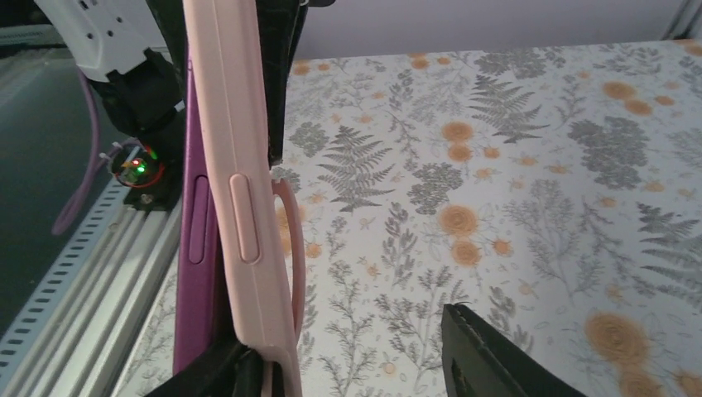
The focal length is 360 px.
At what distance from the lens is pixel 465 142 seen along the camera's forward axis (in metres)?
0.467

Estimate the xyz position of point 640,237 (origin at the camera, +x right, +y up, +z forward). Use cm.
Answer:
(29.1, -3.7, 35.6)

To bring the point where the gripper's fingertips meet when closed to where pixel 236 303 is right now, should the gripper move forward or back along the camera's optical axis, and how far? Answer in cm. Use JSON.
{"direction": "back", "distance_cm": 2.4}

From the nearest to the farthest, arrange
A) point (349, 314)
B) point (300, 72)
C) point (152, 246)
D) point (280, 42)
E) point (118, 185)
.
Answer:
point (280, 42), point (349, 314), point (152, 246), point (118, 185), point (300, 72)

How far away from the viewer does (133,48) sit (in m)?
0.383

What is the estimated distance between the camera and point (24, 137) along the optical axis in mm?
599

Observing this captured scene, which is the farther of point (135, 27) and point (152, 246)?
point (152, 246)

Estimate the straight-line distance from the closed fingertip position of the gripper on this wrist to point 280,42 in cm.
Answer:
8.1

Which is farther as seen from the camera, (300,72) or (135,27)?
(300,72)

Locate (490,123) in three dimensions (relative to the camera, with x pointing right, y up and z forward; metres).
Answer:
(0.188, 0.106, 0.483)

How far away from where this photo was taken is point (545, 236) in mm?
370

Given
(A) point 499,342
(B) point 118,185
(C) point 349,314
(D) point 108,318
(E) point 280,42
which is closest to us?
(A) point 499,342

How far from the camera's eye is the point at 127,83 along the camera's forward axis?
390 mm

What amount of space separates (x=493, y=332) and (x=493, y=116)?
1.550 feet

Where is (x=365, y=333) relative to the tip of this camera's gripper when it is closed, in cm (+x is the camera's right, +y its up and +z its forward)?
(1.0, -8.9, 23.6)

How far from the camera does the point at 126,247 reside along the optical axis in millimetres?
425

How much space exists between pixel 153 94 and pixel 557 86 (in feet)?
1.786

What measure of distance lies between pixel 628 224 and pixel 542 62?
0.306m

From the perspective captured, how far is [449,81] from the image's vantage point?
55.0 centimetres

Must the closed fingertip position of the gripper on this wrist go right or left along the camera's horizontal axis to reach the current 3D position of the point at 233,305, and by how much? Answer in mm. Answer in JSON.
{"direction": "left", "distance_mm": 26}

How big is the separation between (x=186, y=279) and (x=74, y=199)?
20.66 inches

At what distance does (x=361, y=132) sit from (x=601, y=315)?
34.6 centimetres

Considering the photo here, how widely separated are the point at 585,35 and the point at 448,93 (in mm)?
300

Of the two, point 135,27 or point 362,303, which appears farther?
point 135,27

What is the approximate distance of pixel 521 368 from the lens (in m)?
0.060

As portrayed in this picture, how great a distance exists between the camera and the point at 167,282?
0.391 m

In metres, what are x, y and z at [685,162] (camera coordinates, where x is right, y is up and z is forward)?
(0.383, 0.045, 0.406)
